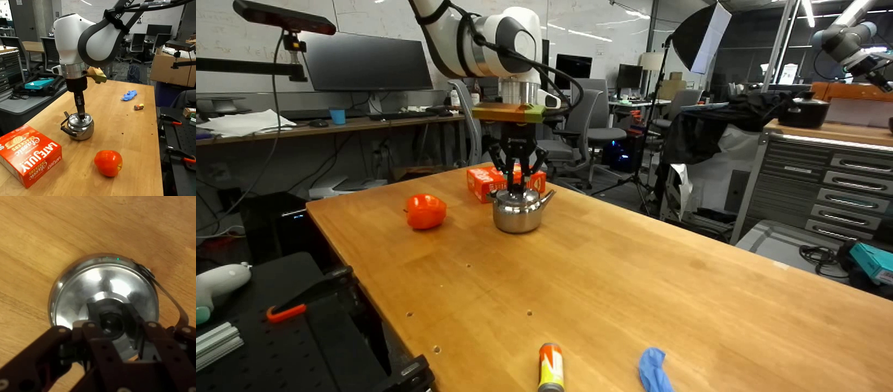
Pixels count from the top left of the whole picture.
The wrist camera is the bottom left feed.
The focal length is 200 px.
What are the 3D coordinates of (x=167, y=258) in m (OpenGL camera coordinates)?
(0.085, 0.044, -0.261)

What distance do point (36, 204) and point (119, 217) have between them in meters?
0.098

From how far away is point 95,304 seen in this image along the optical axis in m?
0.162

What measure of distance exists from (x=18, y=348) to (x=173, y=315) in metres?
0.214

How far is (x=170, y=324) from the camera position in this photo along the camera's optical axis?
0.924 feet

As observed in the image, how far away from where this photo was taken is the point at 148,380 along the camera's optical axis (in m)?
0.087

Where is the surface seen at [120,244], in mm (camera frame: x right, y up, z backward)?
(28, 61, -250)

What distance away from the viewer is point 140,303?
0.602ft

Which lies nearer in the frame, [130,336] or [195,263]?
[130,336]

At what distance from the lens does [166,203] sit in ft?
0.804

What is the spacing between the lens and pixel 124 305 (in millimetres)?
168

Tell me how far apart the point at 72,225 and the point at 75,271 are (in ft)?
0.288

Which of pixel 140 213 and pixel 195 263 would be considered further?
pixel 195 263

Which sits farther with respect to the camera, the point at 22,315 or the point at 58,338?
the point at 22,315

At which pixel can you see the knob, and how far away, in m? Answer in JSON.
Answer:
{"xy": [111, 323], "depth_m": 0.158}

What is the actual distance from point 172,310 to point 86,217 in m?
0.164

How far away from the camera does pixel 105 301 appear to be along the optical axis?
6.60 inches

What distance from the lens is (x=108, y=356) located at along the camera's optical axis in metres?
0.091
